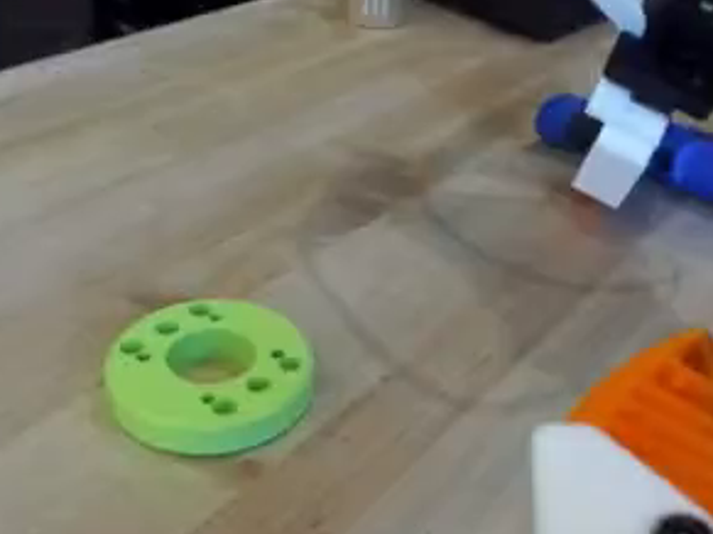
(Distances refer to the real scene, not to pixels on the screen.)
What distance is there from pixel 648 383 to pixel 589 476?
0.115 feet

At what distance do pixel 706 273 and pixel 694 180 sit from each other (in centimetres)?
7.7

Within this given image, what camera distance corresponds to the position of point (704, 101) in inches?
19.20

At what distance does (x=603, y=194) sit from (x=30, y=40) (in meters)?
2.56

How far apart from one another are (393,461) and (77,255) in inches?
8.66

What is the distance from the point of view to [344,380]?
0.42m

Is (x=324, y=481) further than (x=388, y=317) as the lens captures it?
No

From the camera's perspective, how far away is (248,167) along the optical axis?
58.9cm

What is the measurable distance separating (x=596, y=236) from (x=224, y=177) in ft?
0.77

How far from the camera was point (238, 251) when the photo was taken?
509 millimetres

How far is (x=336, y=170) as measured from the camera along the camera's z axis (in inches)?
23.32

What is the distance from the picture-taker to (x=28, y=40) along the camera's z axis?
278.1 centimetres

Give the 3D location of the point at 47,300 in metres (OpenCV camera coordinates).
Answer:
(-0.149, 0.017, 0.464)

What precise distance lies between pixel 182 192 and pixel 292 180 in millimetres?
67

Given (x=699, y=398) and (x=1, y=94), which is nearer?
(x=699, y=398)

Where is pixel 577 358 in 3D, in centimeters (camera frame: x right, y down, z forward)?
(11.1, 4.6, 43.9)

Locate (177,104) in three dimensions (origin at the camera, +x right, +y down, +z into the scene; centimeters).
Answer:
(-12.3, -11.4, 66.4)

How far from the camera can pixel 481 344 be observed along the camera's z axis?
1.466 ft

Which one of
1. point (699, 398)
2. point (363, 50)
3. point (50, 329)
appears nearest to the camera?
point (699, 398)

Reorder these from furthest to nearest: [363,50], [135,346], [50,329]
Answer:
[363,50] > [50,329] > [135,346]

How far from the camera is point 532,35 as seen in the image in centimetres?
81.0

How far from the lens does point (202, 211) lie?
0.54m
